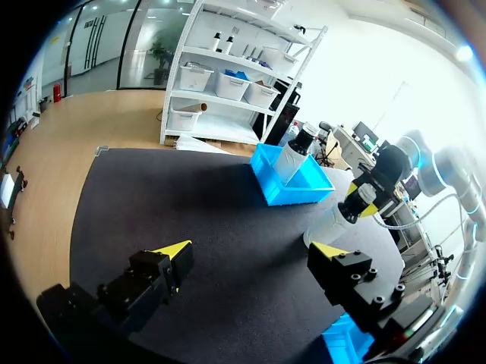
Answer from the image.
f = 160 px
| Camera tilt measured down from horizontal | 42 degrees |
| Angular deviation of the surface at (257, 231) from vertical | 90 degrees |
